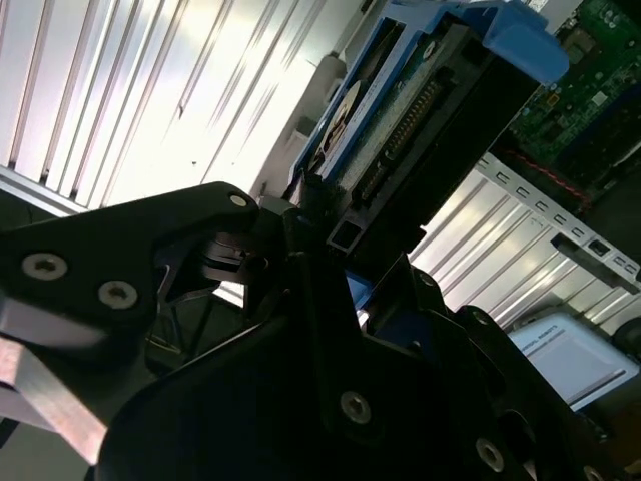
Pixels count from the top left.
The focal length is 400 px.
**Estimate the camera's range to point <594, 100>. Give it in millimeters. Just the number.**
424

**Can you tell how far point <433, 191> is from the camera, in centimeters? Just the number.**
11.3

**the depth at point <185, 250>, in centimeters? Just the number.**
9.3

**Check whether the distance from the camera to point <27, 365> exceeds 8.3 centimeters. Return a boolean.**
False

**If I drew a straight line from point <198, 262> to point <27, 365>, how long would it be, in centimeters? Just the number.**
4.7

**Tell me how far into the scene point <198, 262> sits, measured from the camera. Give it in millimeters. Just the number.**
105

